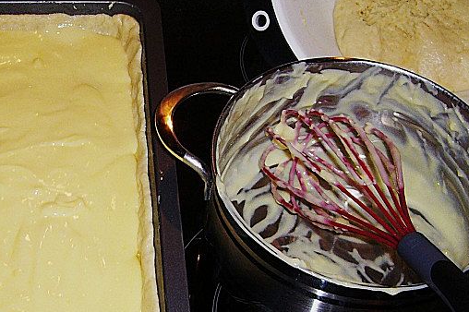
**Question:** Calculate the distance from the point at (187, 28) to the raw dough @ (428, 20). (in metres) Roughly is fine.
**Answer:** 0.20 m.

**Question:** I'm checking: the raw dough further than 0.3 m from the camera? (yes/no)
**Answer:** Yes.

**Question:** From this vantage point, how far off is the saucepan handle @ (170, 126) (metres)? Roughly is fine.
**Answer:** 0.69 m.

**Question:** i need the depth for the point at (187, 28)
(in metres) Roughly is fine.
**Answer:** 0.90 m.

**Question:** From this vantage point, how far off is the point at (412, 113) (metres)? Roughly is fine.
**Answer:** 0.72 m.

